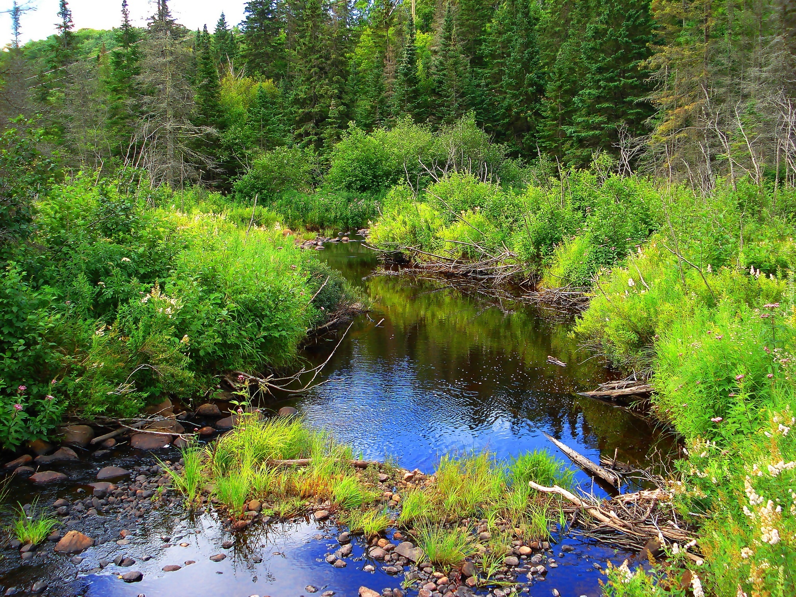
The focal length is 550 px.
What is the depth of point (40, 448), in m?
6.523
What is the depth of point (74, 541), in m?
4.961
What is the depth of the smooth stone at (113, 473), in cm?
629.7
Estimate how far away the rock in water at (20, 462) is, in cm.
629.7
